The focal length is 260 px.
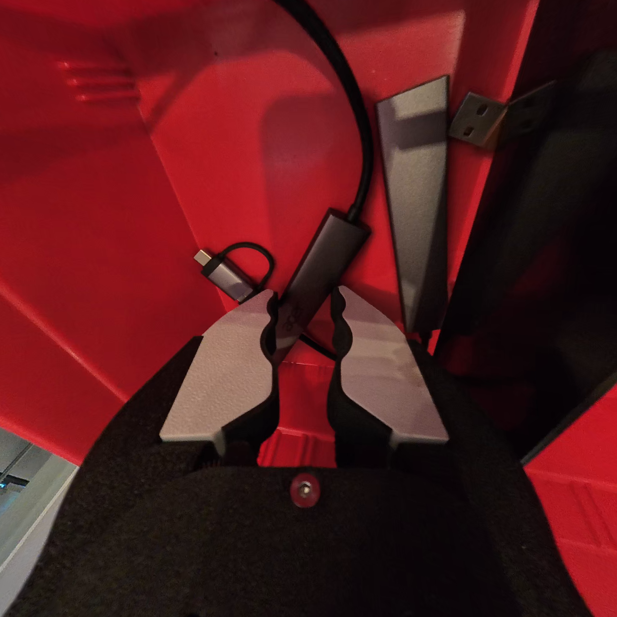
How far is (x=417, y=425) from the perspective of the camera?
0.214ft

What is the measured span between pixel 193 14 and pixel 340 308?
0.11 metres

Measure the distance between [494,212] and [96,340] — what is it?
0.485 feet

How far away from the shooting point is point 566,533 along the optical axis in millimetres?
119

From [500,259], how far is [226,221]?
4.53 inches

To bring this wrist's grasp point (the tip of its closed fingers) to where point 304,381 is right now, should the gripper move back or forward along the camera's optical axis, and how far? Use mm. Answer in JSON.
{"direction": "forward", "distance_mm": 42}

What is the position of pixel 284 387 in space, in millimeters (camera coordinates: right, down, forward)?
(-17, 56, 185)

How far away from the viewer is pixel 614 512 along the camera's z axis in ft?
0.40

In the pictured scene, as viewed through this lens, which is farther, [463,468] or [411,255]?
[411,255]

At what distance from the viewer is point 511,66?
0.08m

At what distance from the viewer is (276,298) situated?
123mm

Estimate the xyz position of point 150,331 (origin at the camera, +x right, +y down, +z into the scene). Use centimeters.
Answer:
(-7.3, 1.1, 12.0)

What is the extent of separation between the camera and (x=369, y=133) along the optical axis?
0.09 meters

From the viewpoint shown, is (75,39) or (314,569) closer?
(314,569)

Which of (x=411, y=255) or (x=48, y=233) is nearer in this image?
(x=48, y=233)

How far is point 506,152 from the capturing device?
83mm

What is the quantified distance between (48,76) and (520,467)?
162 mm

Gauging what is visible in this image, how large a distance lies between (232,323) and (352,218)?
0.212ft

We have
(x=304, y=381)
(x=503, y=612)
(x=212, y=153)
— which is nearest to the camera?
(x=503, y=612)

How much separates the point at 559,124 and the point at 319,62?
7.1 centimetres

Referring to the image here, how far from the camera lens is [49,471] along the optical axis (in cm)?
228.1

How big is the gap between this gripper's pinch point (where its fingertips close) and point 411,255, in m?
0.06

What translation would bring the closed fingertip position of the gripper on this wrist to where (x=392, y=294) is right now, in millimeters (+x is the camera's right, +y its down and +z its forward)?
(46, 1, -5)

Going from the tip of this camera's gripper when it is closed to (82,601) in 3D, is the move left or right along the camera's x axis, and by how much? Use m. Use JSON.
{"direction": "left", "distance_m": 0.031}

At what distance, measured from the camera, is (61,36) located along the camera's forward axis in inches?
3.06

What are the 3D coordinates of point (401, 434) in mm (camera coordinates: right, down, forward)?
(23, 31, 63)

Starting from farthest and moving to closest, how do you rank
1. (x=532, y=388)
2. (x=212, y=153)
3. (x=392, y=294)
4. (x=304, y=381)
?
(x=304, y=381)
(x=392, y=294)
(x=212, y=153)
(x=532, y=388)
